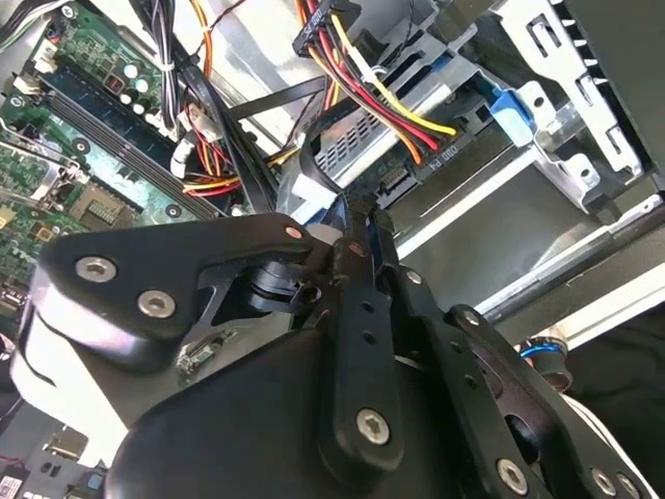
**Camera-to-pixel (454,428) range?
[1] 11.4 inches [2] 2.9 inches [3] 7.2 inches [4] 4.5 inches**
[2] 2.9 inches

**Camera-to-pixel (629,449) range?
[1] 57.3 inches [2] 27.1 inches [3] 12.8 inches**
[2] 27.1 inches

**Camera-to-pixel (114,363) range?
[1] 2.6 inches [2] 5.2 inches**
[1] 2.6 inches

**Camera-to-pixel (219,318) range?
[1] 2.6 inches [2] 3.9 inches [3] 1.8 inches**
[2] 3.9 inches

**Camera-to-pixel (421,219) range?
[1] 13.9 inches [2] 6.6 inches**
[2] 6.6 inches

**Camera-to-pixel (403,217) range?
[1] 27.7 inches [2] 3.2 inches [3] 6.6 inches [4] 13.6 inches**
[3] 6.6 inches

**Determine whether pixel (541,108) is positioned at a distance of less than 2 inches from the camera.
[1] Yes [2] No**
[2] No

